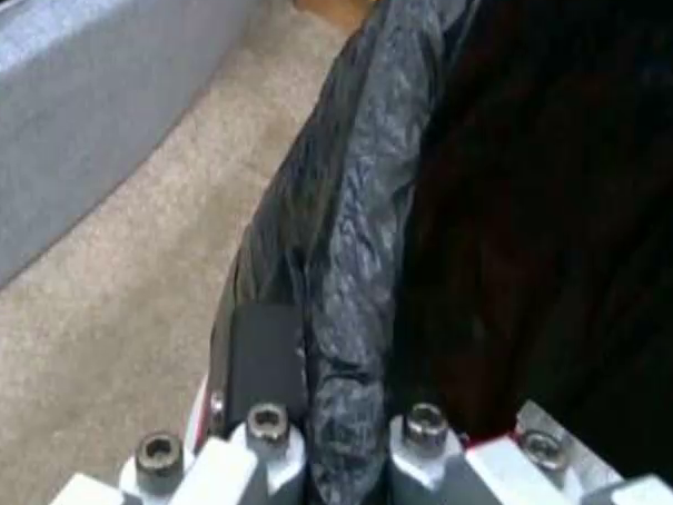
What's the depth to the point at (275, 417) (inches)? 3.8
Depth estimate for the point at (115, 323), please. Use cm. 49.3
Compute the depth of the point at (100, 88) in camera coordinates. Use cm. 48.0
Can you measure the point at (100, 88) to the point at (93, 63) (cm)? 2.3
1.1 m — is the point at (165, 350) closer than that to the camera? yes
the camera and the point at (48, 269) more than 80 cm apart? no
